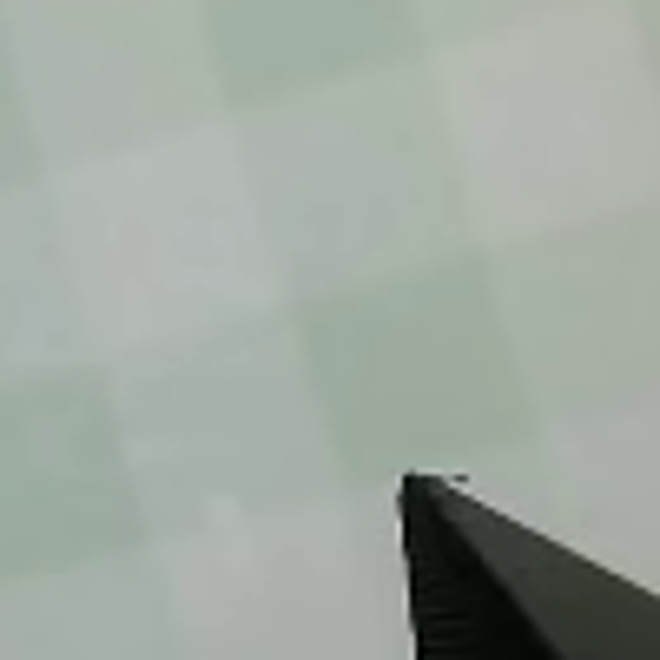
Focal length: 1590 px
Query: Which lies at a shorter distance from the camera: the surface at (630, 656) or the surface at (56, 405)?
Result: The surface at (630, 656)
Query: Give me the range from the camera to the surface at (161, 425). Report lengths in millimetres.
Result: 312 millimetres
Query: Which of these is closer to the viewer: the surface at (161, 590) or the surface at (471, 636)?
Result: The surface at (471, 636)
Query: What's the length of the vector from the surface at (56, 405) to the surface at (161, 590)? Report lengths in millimetres.
Result: 42 millimetres
Query: What's the range from the camera to the surface at (392, 452)? Report lengths in millimetres.
Result: 313 millimetres
Query: Camera-to-surface at (458, 181) range? Report lengths in millimetres.
Result: 309 millimetres
